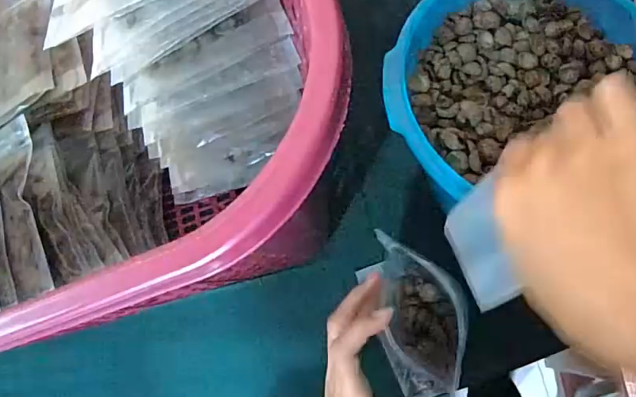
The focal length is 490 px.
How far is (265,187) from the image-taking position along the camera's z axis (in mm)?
167

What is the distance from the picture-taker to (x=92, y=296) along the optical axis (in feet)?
0.592

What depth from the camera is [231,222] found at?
0.551ft

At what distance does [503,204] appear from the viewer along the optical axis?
165mm

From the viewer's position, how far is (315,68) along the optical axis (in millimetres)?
174

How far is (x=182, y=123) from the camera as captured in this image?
372 mm

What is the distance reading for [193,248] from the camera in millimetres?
171

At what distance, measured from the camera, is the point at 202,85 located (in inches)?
13.70
